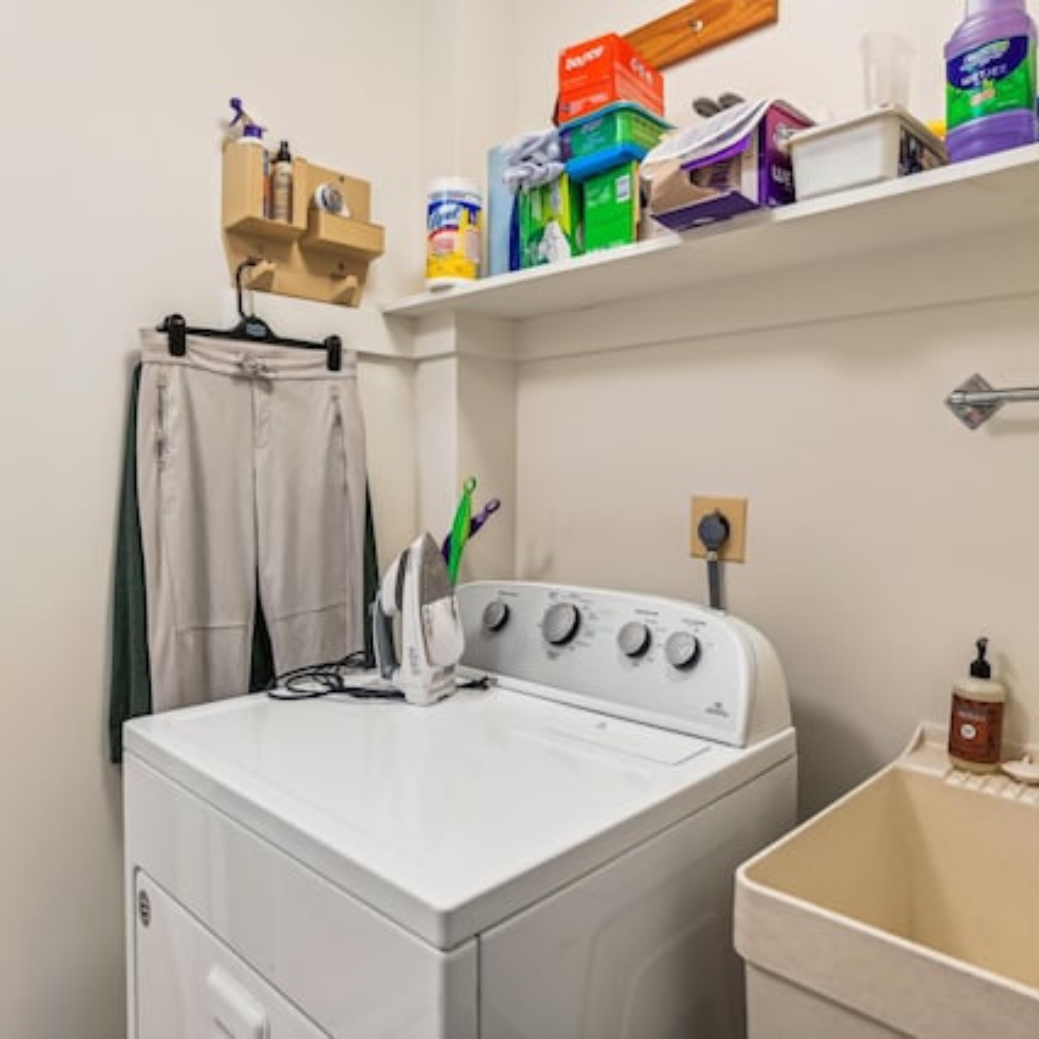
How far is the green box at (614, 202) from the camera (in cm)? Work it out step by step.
Endpoints: (610, 169), (610, 249)
Actual size: about 12.9 cm
Size in pixels = 249 - 169 = 80 px
Focal length: about 780 px
Depth = focal length * actual size / size in pixels = 780 * 12.9 / 80 = 125.8 cm
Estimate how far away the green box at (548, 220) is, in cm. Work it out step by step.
Endpoints: (564, 172), (520, 269)
Actual size: about 18.6 cm
Size in pixels = sqrt((564 - 520)^2 + (269 - 172)^2) = 107 px
Depth = focal length * actual size / size in pixels = 780 * 18.6 / 107 = 135.6 cm
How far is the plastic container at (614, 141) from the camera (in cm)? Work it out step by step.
Endpoints: (561, 159), (669, 124)
Actual size: about 18.5 cm
Size in pixels = sqrt((669 - 561)^2 + (159 - 124)^2) = 114 px
Depth = focal length * actual size / size in pixels = 780 * 18.5 / 114 = 126.6 cm
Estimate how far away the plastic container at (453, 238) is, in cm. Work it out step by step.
Endpoints: (455, 176), (453, 285)
Actual size: about 20.8 cm
Size in pixels = sqrt((455 - 453)^2 + (285 - 176)^2) = 109 px
Depth = focal length * actual size / size in pixels = 780 * 20.8 / 109 = 148.8 cm
